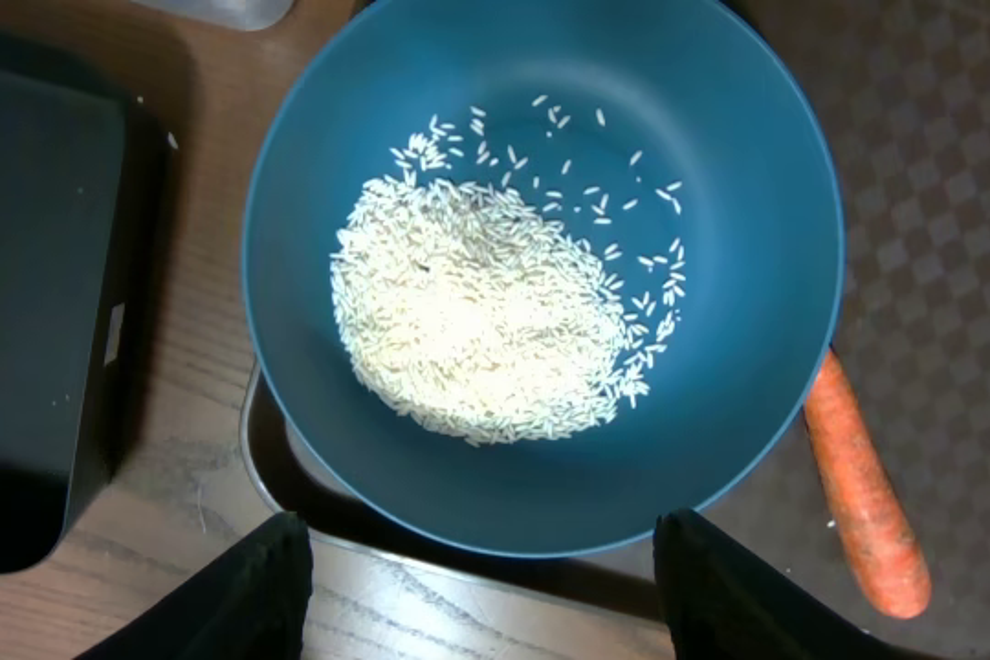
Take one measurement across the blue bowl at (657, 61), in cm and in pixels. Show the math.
Real size ≈ 20.1 cm
Opposite edges: (244, 278), (840, 278)
Apparent size = 840 − 244 = 596 px
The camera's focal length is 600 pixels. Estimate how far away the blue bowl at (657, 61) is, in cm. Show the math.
Distance from the camera = focal length × real size ÷ apparent size = 600 × 20.1 ÷ 596 = 20.2 cm
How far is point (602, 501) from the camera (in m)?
0.227
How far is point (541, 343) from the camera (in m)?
0.242
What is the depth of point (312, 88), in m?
0.192
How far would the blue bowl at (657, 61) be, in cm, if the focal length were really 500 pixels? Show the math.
Distance from the camera = focal length × real size ÷ apparent size = 500 × 20.1 ÷ 596 = 16.9 cm
